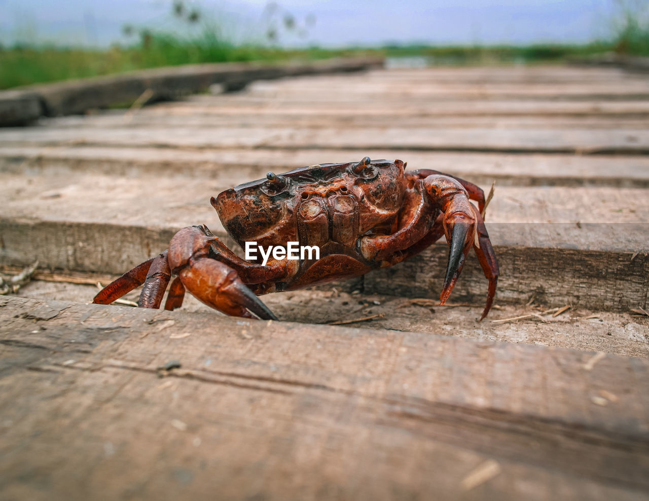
<question>Which one is closer up, the surface at (x=41, y=396) or the wood debris at (x=357, y=319)?</question>
<answer>The surface at (x=41, y=396)</answer>
<question>Camera-to-crab shell range?</question>
<answer>Approximately 18.1 cm</answer>
<question>For this image, determine the depth of the surface at (x=523, y=278).</question>
<answer>Approximately 20.2 cm</answer>
<question>What's the z-distance of the brown crab at (x=327, y=222) from the camera?</question>
<answer>Approximately 18.2 cm</answer>
<question>What is the depth value of the surface at (x=8, y=413)?</question>
<answer>Approximately 13.7 cm</answer>
